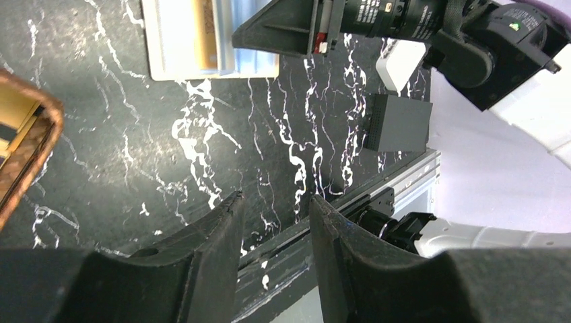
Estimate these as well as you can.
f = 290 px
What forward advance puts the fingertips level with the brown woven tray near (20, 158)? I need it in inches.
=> 3.1 in
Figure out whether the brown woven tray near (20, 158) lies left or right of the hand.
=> left
